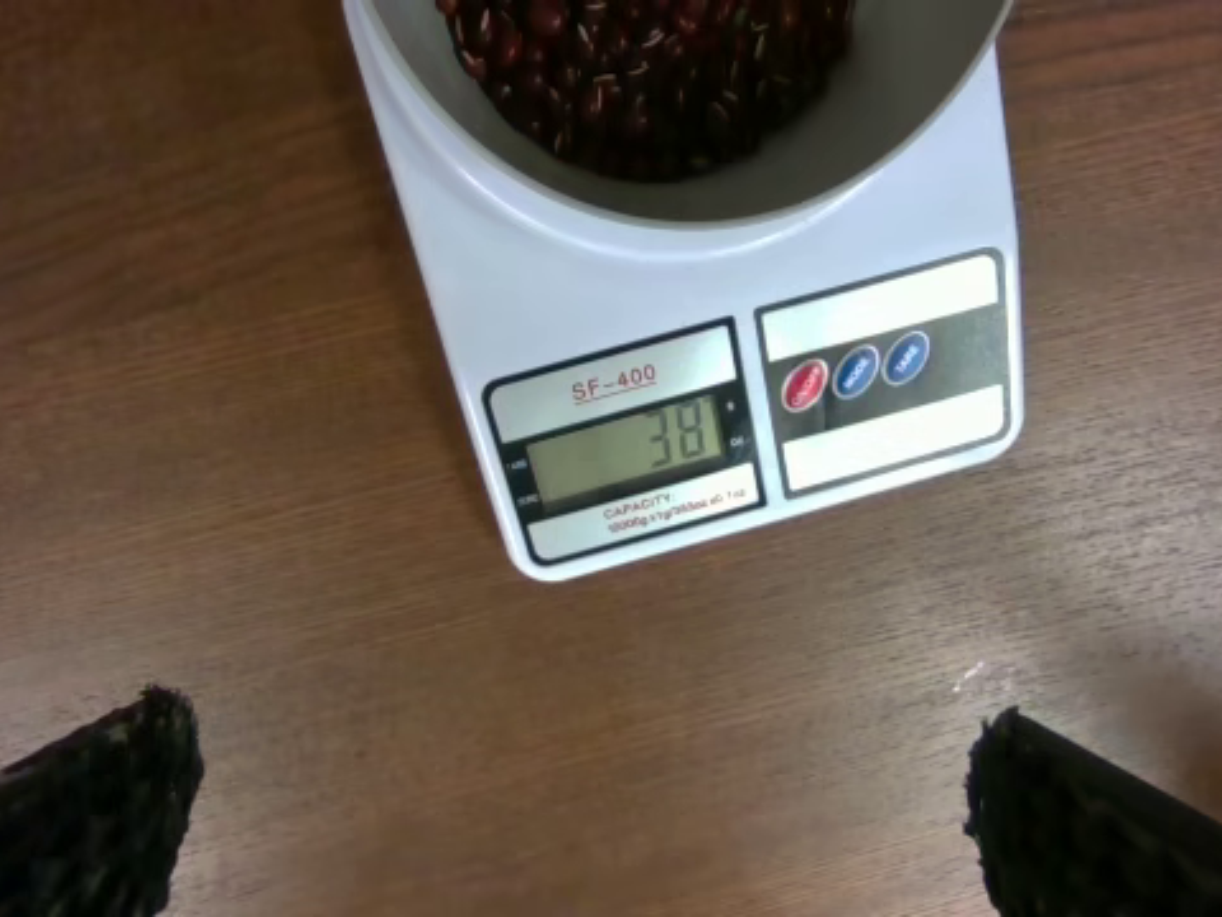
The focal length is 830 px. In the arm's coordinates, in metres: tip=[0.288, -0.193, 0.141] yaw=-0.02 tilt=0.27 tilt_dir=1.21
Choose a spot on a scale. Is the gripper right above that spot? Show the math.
Scale: at (731, 368)
Where the gripper would land: (551, 486)
Offset right in the picture ≈ 0.047 m
Offset up in the picture ≈ 0.032 m
Picture right, in the arm's axes = (cos(yaw), sin(yaw)) = (cos(-0.02), sin(-0.02)) = (1.000, -0.020)
Picture up, in the arm's axes = (-sin(yaw), cos(yaw)) = (0.020, 1.000)
Move = offset right · picture right + offset up · picture up = 0.047 · (1.000, -0.020) + 0.032 · (0.020, 1.000) = (0.048, 0.031) m
New position = tip + move = (0.288, -0.193) + (0.048, 0.031) = (0.336, -0.162) m
Length of the move = √(0.048² + 0.031²) = 0.057 m
Lined up (within 0.02 m)? 0.057 ≥ 0.02, so no
